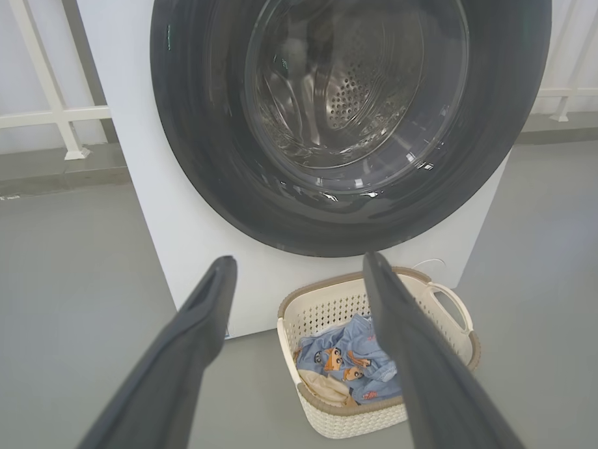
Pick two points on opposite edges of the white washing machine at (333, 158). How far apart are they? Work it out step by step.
Actual size ≈ 51.4 cm
Edges: (126, 158), (506, 158)
Size in the image = 506 - 126 = 380 px
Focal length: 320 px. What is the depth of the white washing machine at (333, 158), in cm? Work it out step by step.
Distance = focal length · actual size / size in the image = 320 · 51.4 / 380 = 43.3 cm
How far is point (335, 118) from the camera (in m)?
0.47
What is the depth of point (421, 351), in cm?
7.1
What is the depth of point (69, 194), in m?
1.06
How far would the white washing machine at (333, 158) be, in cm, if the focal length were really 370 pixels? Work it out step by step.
Distance = focal length · actual size / size in the image = 370 · 51.4 / 380 = 50.0 cm
